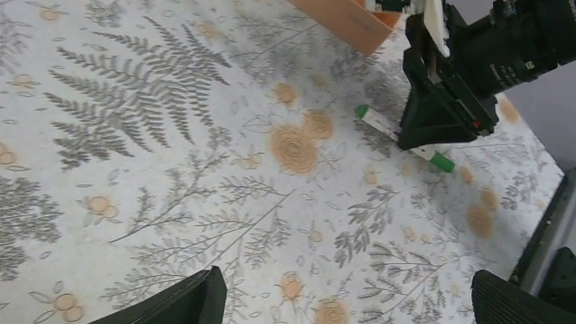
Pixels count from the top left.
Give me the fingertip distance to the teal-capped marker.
28.1 centimeters.

